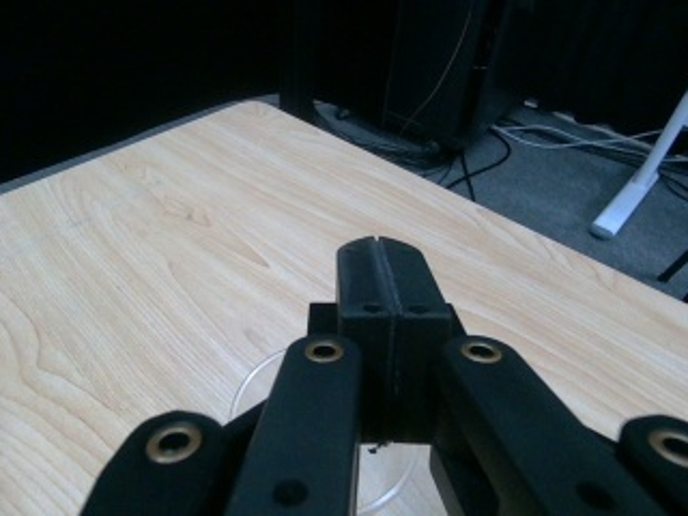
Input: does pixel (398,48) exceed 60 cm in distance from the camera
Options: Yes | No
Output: Yes
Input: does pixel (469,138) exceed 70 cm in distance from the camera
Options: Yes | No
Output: Yes
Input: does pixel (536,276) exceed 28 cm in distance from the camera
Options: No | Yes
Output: Yes
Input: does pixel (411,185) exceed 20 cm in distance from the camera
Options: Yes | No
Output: Yes
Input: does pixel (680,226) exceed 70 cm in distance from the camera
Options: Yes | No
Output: Yes
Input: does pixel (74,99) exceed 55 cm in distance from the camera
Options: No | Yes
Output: Yes
